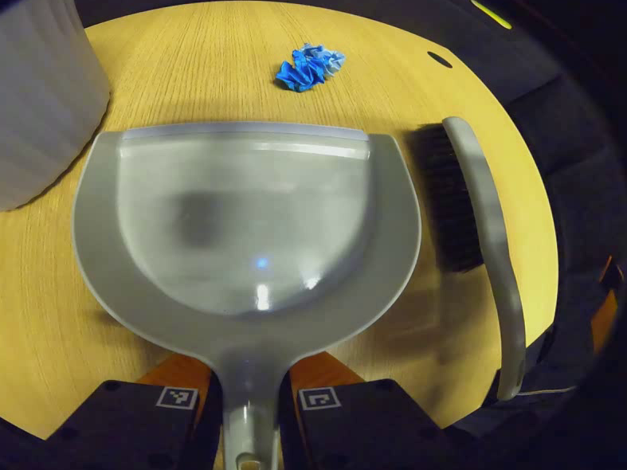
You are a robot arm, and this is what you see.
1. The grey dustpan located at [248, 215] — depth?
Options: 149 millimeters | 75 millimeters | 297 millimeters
149 millimeters
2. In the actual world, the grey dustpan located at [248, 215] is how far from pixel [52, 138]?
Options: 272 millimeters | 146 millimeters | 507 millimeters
146 millimeters
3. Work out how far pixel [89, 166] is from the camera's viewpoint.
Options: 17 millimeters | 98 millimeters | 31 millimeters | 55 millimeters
98 millimeters
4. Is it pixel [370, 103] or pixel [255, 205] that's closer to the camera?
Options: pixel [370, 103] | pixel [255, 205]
pixel [255, 205]
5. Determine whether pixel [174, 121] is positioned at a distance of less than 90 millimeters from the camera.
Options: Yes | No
No
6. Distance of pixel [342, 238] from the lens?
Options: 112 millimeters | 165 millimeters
165 millimeters
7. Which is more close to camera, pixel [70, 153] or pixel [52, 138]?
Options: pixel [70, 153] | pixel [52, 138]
pixel [52, 138]
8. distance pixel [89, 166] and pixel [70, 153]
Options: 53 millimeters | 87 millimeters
53 millimeters
